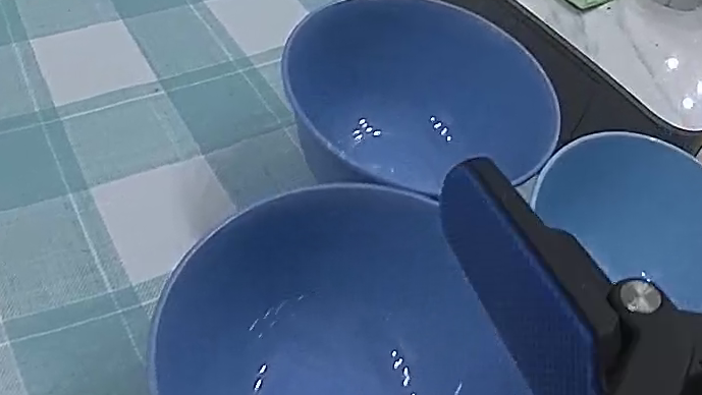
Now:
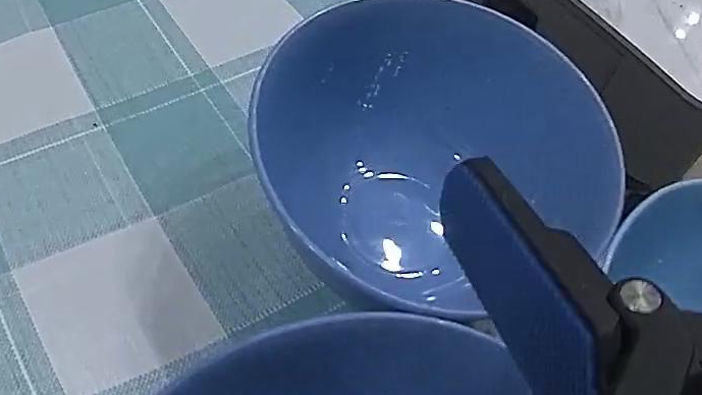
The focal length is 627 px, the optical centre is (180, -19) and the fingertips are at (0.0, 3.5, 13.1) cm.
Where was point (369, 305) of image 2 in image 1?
[367, 180]
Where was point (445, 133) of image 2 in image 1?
[434, 109]
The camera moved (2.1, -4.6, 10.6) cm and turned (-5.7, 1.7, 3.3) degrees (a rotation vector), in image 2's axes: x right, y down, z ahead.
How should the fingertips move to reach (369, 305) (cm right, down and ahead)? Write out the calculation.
Same point in image 1: (367, 180)
Lens distortion: too large to triangulate
Depth ≈ 19.0 cm
Right of the camera ≈ 6.6 cm
Down from the camera ≈ 11.3 cm
From the fingertips = (right, down, depth) − fingertips = (6.6, 11.3, 19.0) − (0.0, 3.5, 13.1) = (6.6, 7.8, 5.9) cm
Is that point where the fingertips would close? no
